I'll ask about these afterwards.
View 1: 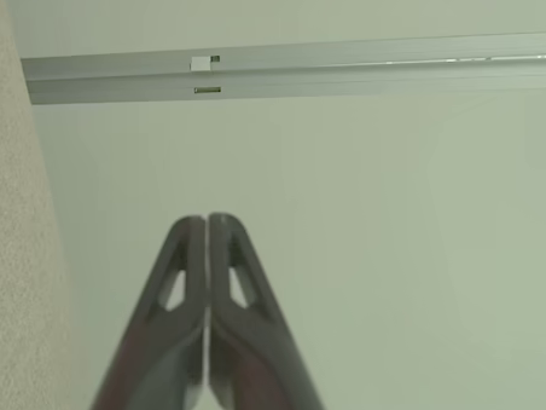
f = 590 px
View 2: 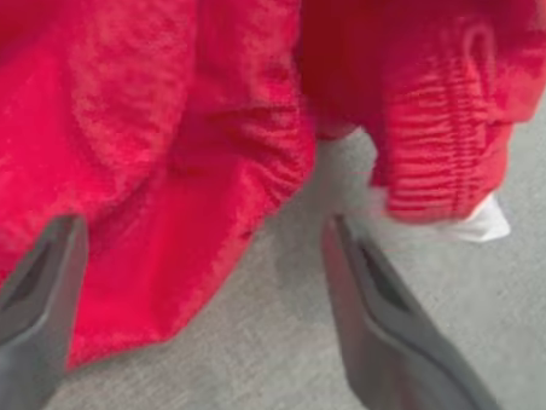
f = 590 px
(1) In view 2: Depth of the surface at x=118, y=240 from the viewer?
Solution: 14.2 cm
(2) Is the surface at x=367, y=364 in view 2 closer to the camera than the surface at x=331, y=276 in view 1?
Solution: Yes
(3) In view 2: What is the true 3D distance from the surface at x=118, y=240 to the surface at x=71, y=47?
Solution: 4.7 cm
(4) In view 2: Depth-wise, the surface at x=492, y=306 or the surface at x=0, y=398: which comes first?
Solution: The surface at x=0, y=398
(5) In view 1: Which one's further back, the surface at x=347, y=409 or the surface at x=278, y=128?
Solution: The surface at x=347, y=409
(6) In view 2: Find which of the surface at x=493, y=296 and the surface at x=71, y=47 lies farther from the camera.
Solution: The surface at x=493, y=296
